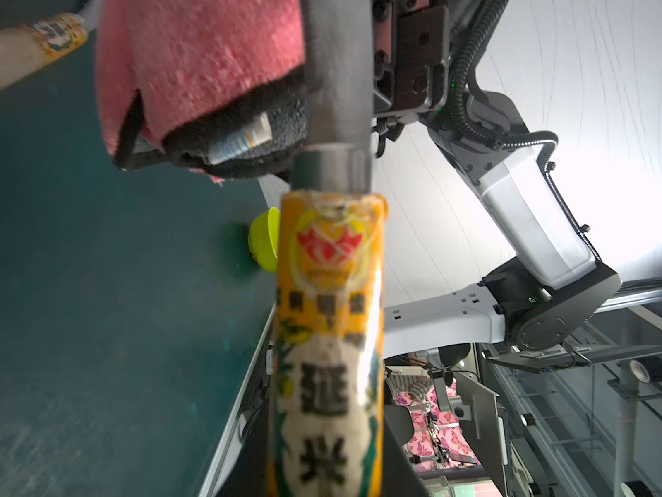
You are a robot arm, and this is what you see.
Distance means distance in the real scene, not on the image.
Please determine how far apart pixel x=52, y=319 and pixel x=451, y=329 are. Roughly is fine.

around 38 centimetres

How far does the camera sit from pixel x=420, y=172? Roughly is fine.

around 61 centimetres

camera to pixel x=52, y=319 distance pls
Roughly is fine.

around 17 centimetres

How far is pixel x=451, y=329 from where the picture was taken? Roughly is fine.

around 35 centimetres

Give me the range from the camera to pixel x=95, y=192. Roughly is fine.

around 21 centimetres

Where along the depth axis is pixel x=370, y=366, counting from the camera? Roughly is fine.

around 6 centimetres

